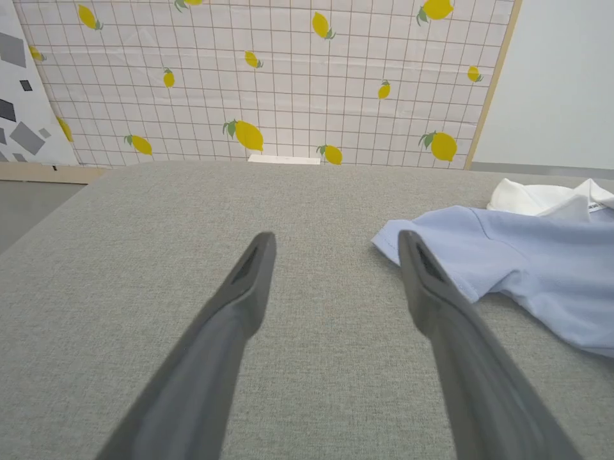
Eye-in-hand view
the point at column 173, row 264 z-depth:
28 cm
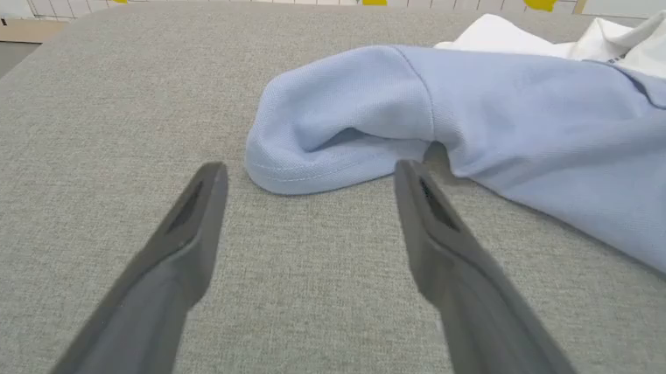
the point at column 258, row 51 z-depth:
33 cm
